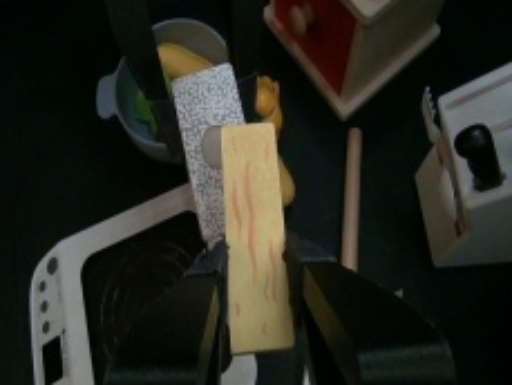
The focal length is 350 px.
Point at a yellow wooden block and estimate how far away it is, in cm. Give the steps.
Position in the image: (258, 289)
Edge pixels: (226, 240), (284, 235)
Span in the image = √((284 − 226)² + (240 − 235)²) = 58 px
Physical span ≈ 2.3 cm
Distance = focal length × physical span ÷ span in the image = 350 × 2.3 ÷ 58 = 13.9 cm
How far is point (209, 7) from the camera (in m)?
0.508
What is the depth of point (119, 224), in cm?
34.9
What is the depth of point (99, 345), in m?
0.312
